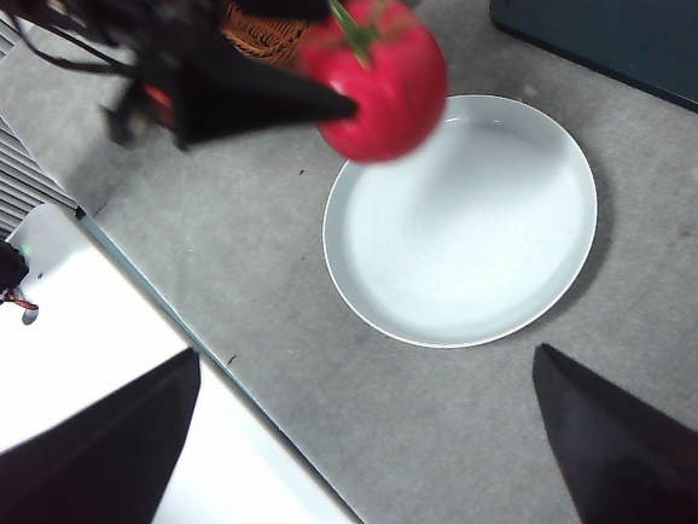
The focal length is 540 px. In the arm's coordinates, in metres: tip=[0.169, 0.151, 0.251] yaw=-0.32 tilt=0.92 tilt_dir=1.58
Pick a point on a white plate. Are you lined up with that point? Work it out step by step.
White plate: at (515, 295)
Where the gripper would land if lowered straight down: (521, 461)
Offset right in the picture ≈ 0.009 m
Offset up in the picture ≈ 0.097 m
Picture right, in the arm's axes = (cos(yaw), sin(yaw)) = (cos(-0.32), sin(-0.32)) = (0.949, -0.315)
Picture up, in the arm's axes = (-sin(yaw), cos(yaw)) = (0.315, 0.949)
Move = offset right · picture right + offset up · picture up = 0.009 · (0.949, -0.315) + 0.097 · (0.315, 0.949) = (0.039, 0.089) m
Goal = tip + move = (0.169, 0.151) + (0.039, 0.089) = (0.208, 0.240) m
Length of the move = √(0.039² + 0.089²) = 0.097 m
Lined up (within 0.02 m)? 0.097 ≥ 0.02, so no
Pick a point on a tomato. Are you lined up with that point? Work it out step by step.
Tomato: at (382, 77)
Where the gripper would land if lowered straight down: (521, 461)
Offset right in the picture ≈ -0.016 m
Offset up in the picture ≈ 0.136 m
Picture right, in the arm's axes = (cos(yaw), sin(yaw)) = (cos(-0.32), sin(-0.32)) = (0.949, -0.315)
Picture up, in the arm's axes = (-sin(yaw), cos(yaw)) = (0.315, 0.949)
Move = offset right · picture right + offset up · picture up = -0.016 · (0.949, -0.315) + 0.136 · (0.315, 0.949) = (0.028, 0.134) m
Goal = tip + move = (0.169, 0.151) + (0.028, 0.134) = (0.197, 0.285) m
Length of the move = √(0.028² + 0.134²) = 0.137 m
Lined up (within 0.02 m)? 0.137 ≥ 0.02, so no
